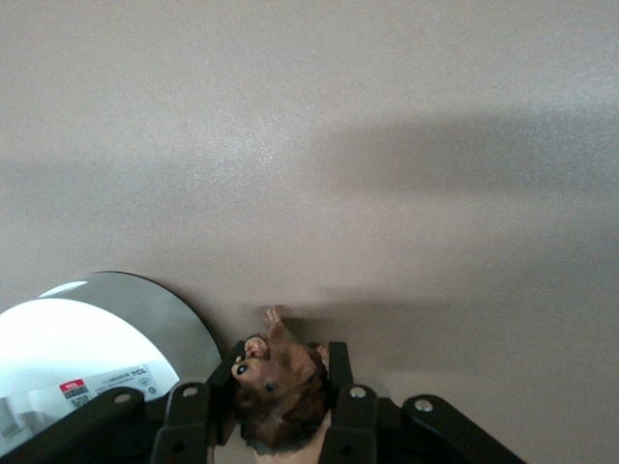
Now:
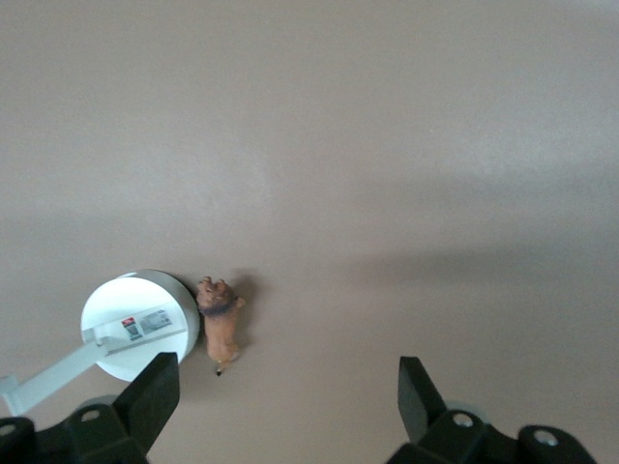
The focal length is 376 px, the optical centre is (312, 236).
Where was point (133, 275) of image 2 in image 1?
[75, 291]
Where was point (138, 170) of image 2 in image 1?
[83, 42]
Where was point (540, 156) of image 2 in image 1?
out of view
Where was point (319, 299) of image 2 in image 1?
[505, 360]
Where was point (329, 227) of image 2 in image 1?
[555, 188]
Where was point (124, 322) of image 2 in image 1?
[64, 387]
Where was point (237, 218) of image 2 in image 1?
[316, 162]
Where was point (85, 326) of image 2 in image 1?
out of view
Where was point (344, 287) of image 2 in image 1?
[574, 337]
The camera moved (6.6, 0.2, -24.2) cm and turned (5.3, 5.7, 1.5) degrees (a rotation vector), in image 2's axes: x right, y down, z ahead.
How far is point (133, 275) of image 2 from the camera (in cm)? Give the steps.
Same point in image 1: (75, 291)
Lens distortion: small
Without the rotation = (75, 291) rotated by (-5.3, -5.7, -1.5) degrees = (16, 340)
Disparity in x = 16 - 133 = -117 px
Pixels from centre = 16 - 312 = -296 px
Depth = (focal length * move right - pixels from centre * move ahead) / disparity = (376 * 6.6 - (-296) * (-24.2)) / (-117) = (2481.6 - 7163.2) / (-117) = -4681.6 / (-117) = 40.0 cm
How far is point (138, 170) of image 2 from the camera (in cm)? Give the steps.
Same point in image 1: (83, 42)
Lens distortion: small
Without the rotation = (83, 42) rotated by (-5.3, -5.7, -1.5) degrees = (35, 79)
Disparity in x = 35 - 138 = -103 px
Pixels from centre = 35 - 312 = -277 px
Depth = (focal length * move right - pixels from centre * move ahead) / disparity = (376 * 6.6 - (-277) * (-24.2)) / (-103) = (2481.6 - 6703.4) / (-103) = -4221.8 / (-103) = 41.0 cm
